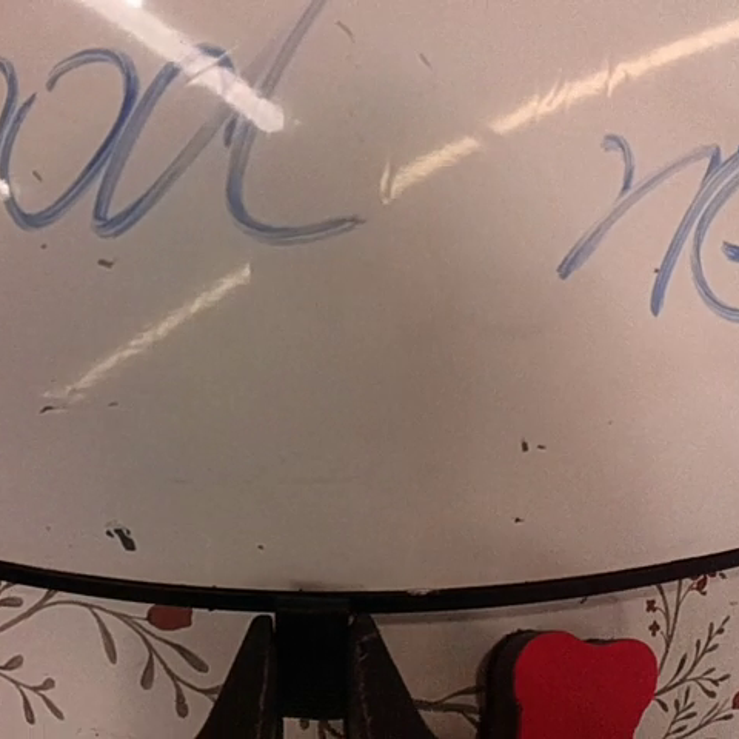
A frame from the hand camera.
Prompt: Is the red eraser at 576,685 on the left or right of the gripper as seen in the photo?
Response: right

